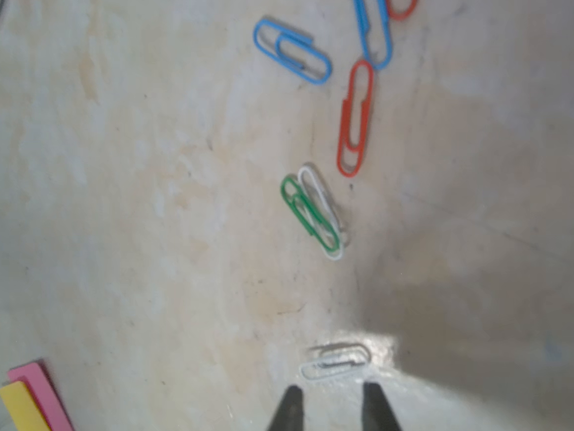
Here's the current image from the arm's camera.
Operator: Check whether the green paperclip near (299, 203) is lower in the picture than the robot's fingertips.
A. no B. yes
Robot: A.
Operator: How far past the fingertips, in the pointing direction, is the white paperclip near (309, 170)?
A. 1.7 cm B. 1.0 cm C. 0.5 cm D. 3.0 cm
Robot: D.
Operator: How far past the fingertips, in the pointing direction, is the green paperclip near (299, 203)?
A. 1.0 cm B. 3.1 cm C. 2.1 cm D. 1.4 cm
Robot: B.
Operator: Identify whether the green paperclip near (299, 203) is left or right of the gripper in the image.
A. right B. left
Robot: B.
